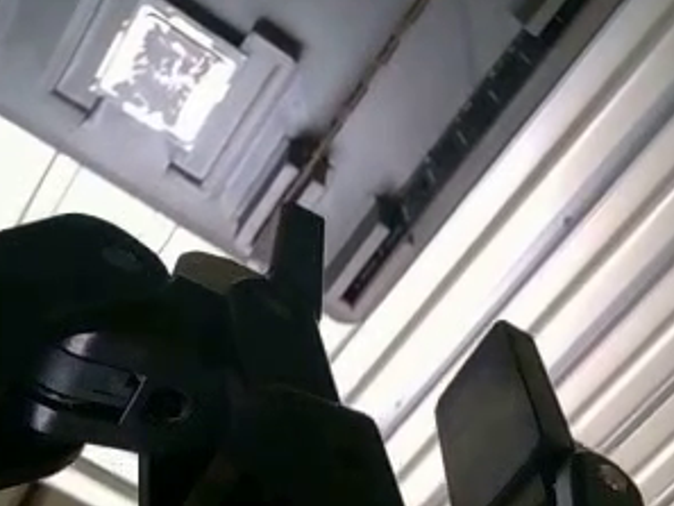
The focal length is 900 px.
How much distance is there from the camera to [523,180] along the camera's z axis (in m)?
0.32

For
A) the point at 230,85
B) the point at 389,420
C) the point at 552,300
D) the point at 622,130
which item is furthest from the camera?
the point at 389,420

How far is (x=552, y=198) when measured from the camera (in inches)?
12.66

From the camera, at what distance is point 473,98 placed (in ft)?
0.98

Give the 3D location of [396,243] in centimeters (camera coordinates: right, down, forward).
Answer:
(2.0, -0.3, 29.7)

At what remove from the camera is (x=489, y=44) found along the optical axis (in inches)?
11.49

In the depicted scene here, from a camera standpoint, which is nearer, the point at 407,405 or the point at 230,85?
the point at 230,85

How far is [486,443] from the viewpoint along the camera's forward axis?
5.32 inches

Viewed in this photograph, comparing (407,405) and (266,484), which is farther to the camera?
(407,405)

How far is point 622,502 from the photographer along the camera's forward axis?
112 millimetres

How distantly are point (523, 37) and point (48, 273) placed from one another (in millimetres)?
223

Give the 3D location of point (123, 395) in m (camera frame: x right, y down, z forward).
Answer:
(-0.023, 0.016, 0.098)

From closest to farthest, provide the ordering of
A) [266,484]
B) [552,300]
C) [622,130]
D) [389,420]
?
[266,484] → [622,130] → [552,300] → [389,420]

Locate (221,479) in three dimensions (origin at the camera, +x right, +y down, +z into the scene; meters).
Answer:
(-0.013, 0.025, 0.097)

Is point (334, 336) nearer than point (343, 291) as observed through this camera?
No

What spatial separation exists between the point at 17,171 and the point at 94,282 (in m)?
0.24

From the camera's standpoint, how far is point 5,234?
10.3cm

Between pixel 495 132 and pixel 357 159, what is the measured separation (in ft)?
0.16

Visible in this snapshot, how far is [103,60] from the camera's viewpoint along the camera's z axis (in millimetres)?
288

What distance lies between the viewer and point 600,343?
1.129 ft

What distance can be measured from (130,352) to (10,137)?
244mm

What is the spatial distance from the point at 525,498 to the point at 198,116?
202 mm
